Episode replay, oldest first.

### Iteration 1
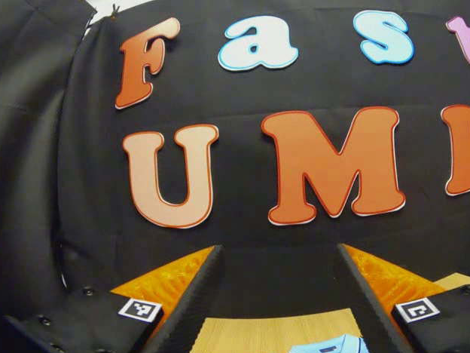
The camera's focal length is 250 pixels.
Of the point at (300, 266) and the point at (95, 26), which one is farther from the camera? point at (95, 26)
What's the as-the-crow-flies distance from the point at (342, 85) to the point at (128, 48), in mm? 797
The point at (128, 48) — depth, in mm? 748
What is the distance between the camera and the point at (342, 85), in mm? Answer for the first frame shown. 540
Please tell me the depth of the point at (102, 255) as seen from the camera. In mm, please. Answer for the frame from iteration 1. 701

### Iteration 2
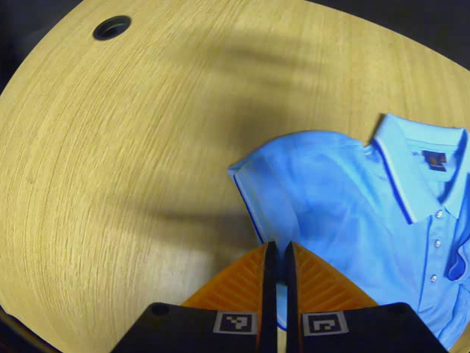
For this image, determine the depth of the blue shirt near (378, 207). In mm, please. 190
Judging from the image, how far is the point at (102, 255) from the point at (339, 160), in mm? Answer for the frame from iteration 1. 817

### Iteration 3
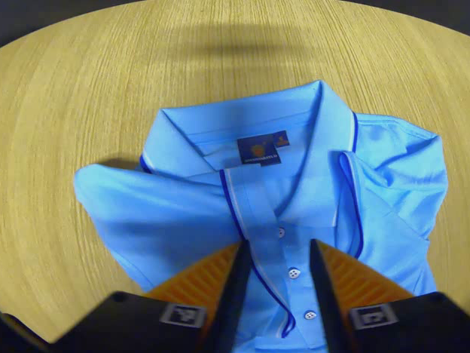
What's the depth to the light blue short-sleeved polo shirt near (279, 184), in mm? 175
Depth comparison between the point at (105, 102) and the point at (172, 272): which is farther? point at (105, 102)

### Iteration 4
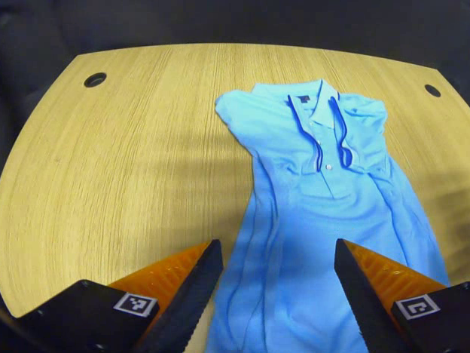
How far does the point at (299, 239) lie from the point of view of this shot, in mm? 280
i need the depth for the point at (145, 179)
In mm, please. 329

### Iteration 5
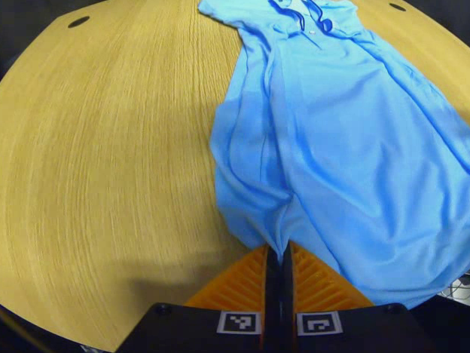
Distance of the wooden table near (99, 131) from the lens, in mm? 218
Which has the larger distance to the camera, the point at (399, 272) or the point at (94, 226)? point at (94, 226)
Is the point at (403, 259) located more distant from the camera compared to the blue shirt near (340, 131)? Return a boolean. false
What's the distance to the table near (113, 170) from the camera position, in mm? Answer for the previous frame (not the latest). 336

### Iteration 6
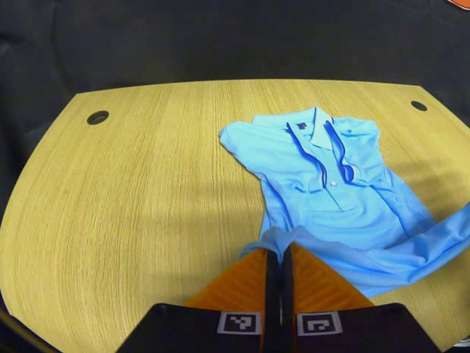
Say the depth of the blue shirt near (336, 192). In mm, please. 334
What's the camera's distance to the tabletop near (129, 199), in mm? 345
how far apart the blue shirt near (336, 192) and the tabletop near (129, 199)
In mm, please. 312
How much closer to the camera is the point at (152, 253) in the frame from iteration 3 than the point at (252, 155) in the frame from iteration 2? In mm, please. 45
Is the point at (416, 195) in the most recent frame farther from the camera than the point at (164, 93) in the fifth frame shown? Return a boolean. true
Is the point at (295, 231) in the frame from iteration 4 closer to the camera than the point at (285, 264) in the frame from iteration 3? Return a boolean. false
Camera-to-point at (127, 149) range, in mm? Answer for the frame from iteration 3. 189
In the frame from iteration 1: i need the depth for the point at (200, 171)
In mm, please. 615
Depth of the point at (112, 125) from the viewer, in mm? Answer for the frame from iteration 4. 378
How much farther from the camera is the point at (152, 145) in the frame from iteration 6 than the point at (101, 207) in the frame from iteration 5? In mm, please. 242
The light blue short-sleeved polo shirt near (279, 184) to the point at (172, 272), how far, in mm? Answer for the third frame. 108
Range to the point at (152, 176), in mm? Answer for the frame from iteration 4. 331
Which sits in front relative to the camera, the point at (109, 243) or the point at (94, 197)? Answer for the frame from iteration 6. point at (109, 243)
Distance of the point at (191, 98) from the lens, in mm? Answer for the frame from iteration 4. 412
